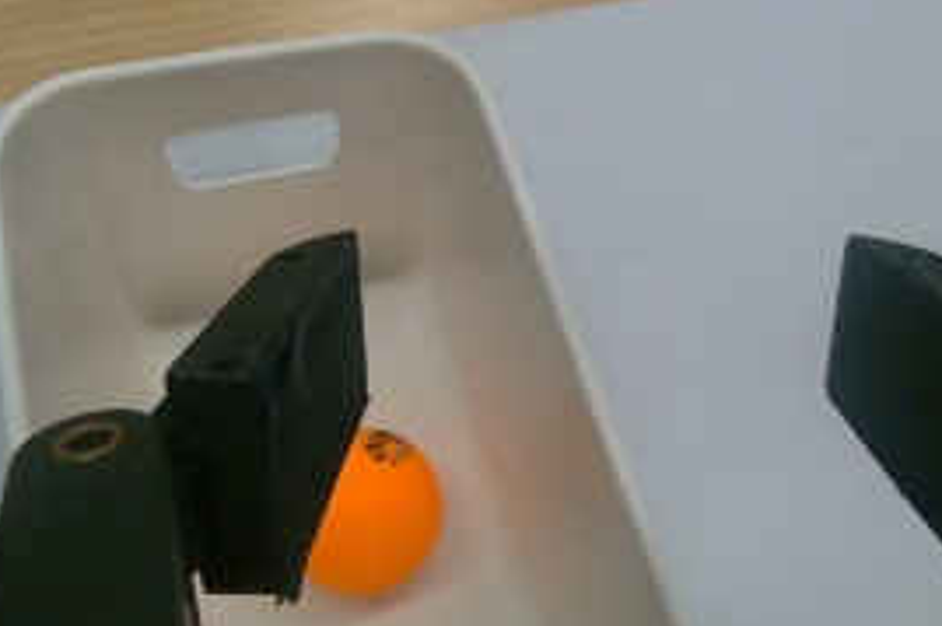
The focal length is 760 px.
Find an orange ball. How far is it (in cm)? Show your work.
Pixel: (383, 512)
Endpoints: (356, 591), (410, 447)
Apparent span = sqrt((410 - 356)^2 + (591 - 447)^2) = 154 px
Real span: about 4.0 cm
Depth = focal length * real span / apparent span = 760 * 4.0 / 154 = 19.7 cm
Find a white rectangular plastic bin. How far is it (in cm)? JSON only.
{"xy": [530, 613], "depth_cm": 21.1}
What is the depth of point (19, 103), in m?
0.147
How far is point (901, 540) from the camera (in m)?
0.242
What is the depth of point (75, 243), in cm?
17.6
